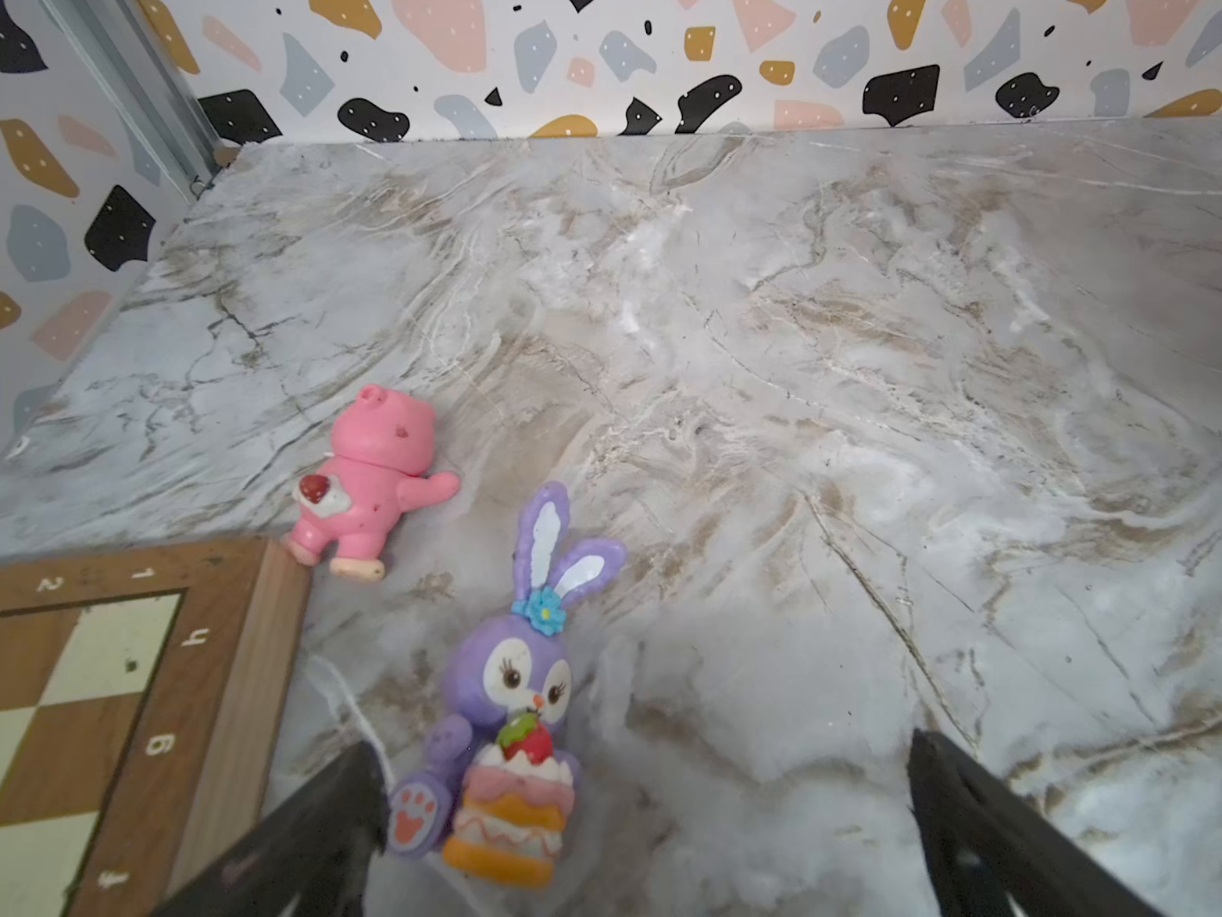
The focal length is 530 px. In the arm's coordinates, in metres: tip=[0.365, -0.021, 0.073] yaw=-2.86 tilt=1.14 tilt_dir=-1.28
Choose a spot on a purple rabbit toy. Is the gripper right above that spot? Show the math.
Purple rabbit toy: at (484, 807)
Going straight down, the gripper lands at: (652, 819)
Error right in the image ≈ -0.038 m
Error up in the image ≈ -0.002 m
Image right, in the arm's axes = (cos(yaw), sin(yaw)) = (cos(-2.86), sin(-2.86)) = (-0.961, -0.278)
Image up, in the arm's axes = (-sin(yaw), cos(yaw)) = (0.278, -0.961)
Move = error right * image right + error up * image up = -0.038 * (-0.961, -0.278) + (-0.002) * (0.278, -0.961) = (0.036, 0.012) m
Target = tip + move = (0.365, -0.021) + (0.036, 0.012) = (0.401, -0.009) m
Distance to move = sqrt(0.036^2 + 0.012^2) = 0.038 m
Lined up (within 0.02 m)? 0.038 >= 0.02, so no
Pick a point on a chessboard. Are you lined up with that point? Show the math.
Chessboard: at (98, 674)
Going straight down, the gripper lands at: (652, 819)
Error right in the image ≈ -0.150 m
Error up in the image ≈ 0.029 m
Image right, in the arm's axes = (cos(yaw), sin(yaw)) = (cos(-2.86), sin(-2.86)) = (-0.961, -0.278)
Image up, in the arm's axes = (-sin(yaw), cos(yaw)) = (0.278, -0.961)
Move = error right * image right + error up * image up = -0.150 * (-0.961, -0.278) + 0.029 * (0.278, -0.961) = (0.152, 0.014) m
Target = tip + move = (0.365, -0.021) + (0.152, 0.014) = (0.517, -0.007) m
Distance to move = sqrt(0.152^2 + 0.014^2) = 0.153 m
Lined up (within 0.02 m)? 0.153 >= 0.02, so no
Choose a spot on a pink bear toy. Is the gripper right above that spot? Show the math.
Pink bear toy: at (364, 488)
Going straight down, the gripper lands at: (652, 819)
Error right in the image ≈ -0.098 m
Error up in the image ≈ 0.089 m
Image right, in the arm's axes = (cos(yaw), sin(yaw)) = (cos(-2.86), sin(-2.86)) = (-0.961, -0.278)
Image up, in the arm's axes = (-sin(yaw), cos(yaw)) = (0.278, -0.961)
Move = error right * image right + error up * image up = -0.098 * (-0.961, -0.278) + 0.089 * (0.278, -0.961) = (0.119, -0.058) m
Target = tip + move = (0.365, -0.021) + (0.119, -0.058) = (0.484, -0.079) m
Distance to move = sqrt(0.119^2 + (-0.058)^2) = 0.132 m
Lined up (within 0.02 m)? 0.132 >= 0.02, so no
